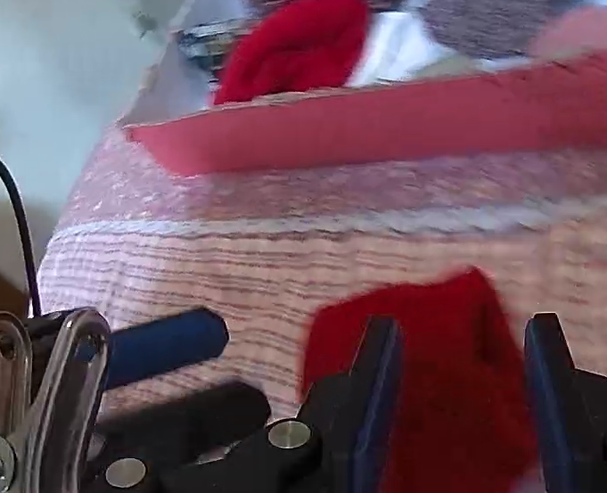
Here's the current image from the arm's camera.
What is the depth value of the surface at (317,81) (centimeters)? 25.3 cm
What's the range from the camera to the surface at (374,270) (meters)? 0.211 m
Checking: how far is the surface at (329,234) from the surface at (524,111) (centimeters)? 9.7 cm
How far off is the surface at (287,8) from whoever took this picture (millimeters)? 256 mm
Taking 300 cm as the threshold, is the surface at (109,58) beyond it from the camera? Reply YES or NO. NO
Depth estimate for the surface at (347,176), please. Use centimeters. 24.0 cm
